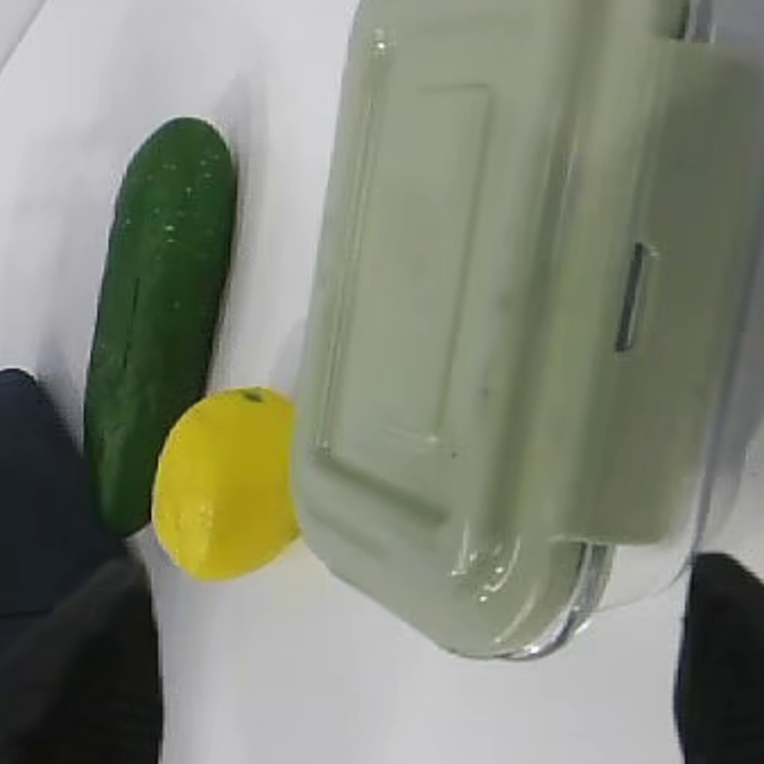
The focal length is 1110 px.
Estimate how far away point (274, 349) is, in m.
0.402
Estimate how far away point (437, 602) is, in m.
0.210
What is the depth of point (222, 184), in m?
0.422
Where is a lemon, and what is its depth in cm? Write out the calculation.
Pixel: (222, 480)
Edges: (221, 394), (227, 577)
Size in the image = √((227 - 221)² + (577 - 394)²) = 183 px
Real size ≈ 5.9 cm
Distance = focal length · real size / size in the image = 1110 · 5.9 / 183 = 35.8 cm
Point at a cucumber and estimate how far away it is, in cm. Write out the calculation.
Pixel: (161, 292)
Edges: (122, 534), (191, 117)
Size in the image = √((191 - 122)² + (534 - 117)²) = 423 px
Real size ≈ 16.9 cm
Distance = focal length · real size / size in the image = 1110 · 16.9 / 423 = 44.3 cm
